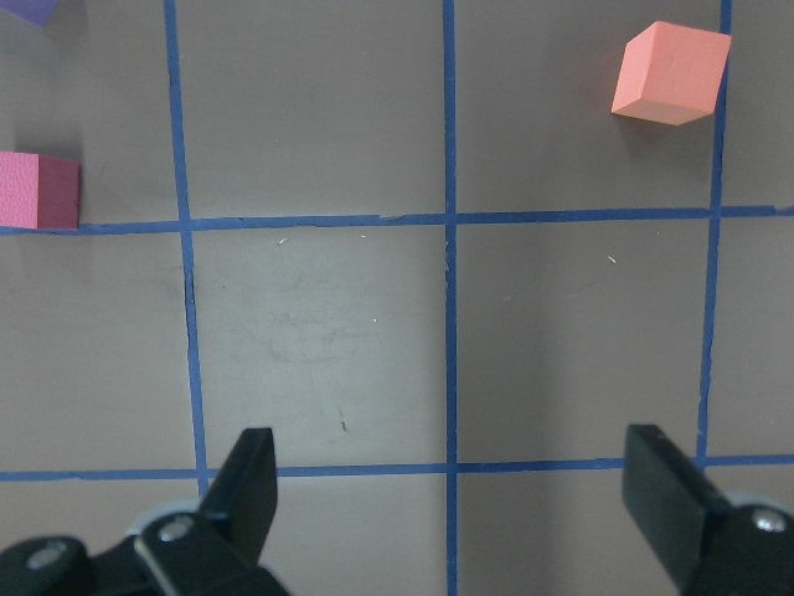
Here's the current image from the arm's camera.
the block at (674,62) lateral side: Right.
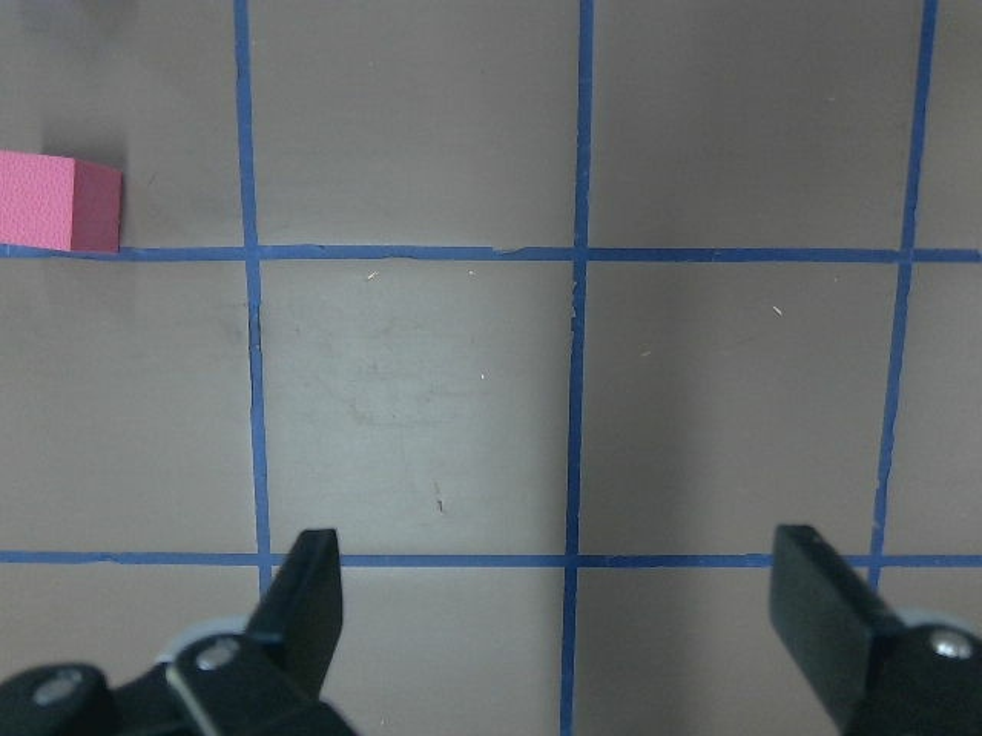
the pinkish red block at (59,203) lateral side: Left.
